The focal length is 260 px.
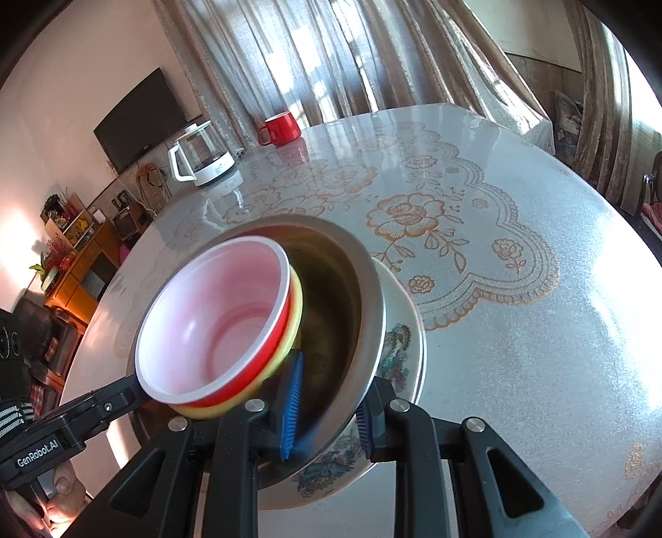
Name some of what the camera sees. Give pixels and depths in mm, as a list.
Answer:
- dark television (143, 118): 1370 mm

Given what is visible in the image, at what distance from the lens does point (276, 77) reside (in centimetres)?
125.7

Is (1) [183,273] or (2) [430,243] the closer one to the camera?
(1) [183,273]

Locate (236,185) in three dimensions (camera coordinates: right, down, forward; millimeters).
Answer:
(-203, -237, 521)

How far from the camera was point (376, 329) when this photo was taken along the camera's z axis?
10.0 cm

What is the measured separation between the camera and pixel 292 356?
107 millimetres

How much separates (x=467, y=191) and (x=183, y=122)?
2185 mm

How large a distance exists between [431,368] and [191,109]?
223.6cm

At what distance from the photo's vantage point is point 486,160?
0.983ft

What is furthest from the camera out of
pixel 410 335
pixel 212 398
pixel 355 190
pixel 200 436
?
pixel 355 190

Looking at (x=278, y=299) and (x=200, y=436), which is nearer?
(x=200, y=436)

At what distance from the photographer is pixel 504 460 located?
4.8 centimetres

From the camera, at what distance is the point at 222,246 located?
16.5 cm

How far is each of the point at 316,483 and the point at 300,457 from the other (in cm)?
3.5

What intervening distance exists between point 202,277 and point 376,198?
9.03 inches

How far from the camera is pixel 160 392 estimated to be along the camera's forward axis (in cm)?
10.4

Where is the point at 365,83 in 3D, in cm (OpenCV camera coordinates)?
(27.0, -137.5, 127.1)

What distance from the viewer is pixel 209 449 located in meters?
0.064
